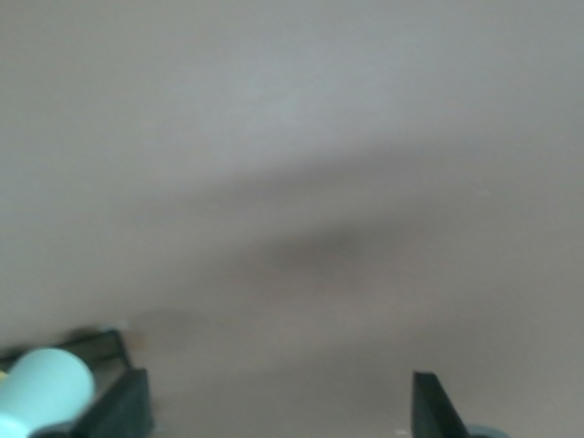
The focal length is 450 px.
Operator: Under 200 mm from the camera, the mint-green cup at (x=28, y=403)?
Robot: No
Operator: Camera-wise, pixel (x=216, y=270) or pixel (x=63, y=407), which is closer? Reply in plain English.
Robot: The closer one is pixel (x=63, y=407).
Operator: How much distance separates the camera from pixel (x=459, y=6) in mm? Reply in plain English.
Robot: About 430 mm.
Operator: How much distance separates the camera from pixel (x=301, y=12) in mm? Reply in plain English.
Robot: It's 435 mm away.
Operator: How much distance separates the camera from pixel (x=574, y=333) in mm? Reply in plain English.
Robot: Roughly 494 mm.
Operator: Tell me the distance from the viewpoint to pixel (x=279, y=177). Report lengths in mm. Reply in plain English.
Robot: Looks like 469 mm.
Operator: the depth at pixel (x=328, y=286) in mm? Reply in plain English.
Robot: It's about 491 mm away.
